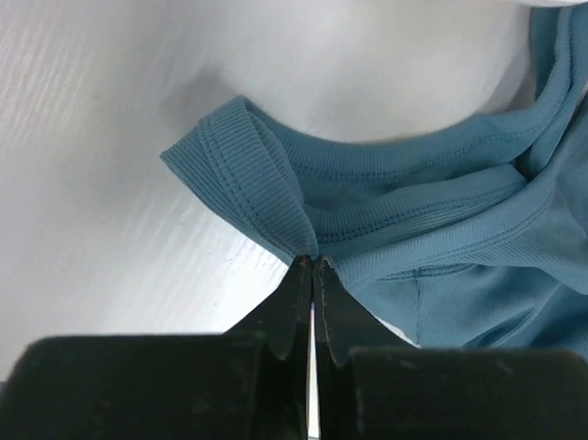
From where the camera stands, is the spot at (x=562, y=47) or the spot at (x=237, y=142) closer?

The spot at (x=237, y=142) sits closer.

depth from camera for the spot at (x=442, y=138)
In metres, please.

Its depth is about 0.199m.

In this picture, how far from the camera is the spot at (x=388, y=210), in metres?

The spot at (x=388, y=210) sits about 0.170m away.

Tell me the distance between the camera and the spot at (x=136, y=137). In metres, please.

I'd say 0.165m.

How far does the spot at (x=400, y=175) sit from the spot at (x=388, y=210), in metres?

Just about 0.031m.

